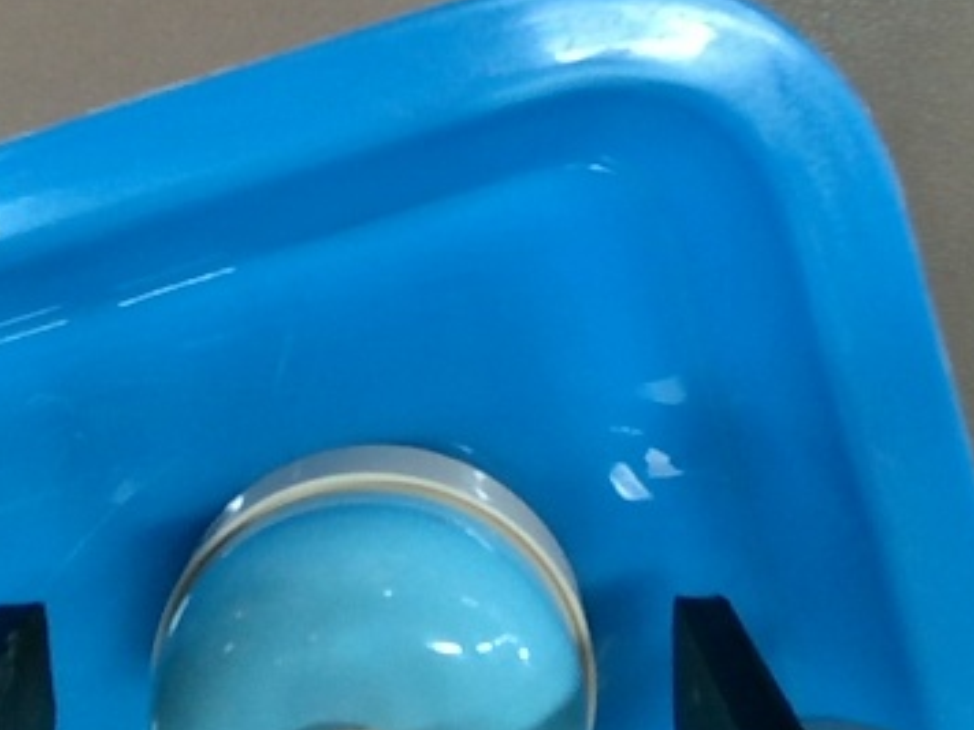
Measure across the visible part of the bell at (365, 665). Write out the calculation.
Actual span ≈ 5.9 cm
Opposite edges: (154, 665), (595, 665)
Span in pixels = 595 - 154 = 441 px
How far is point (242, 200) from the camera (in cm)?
13.1
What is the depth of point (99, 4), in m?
0.157
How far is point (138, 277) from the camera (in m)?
0.152
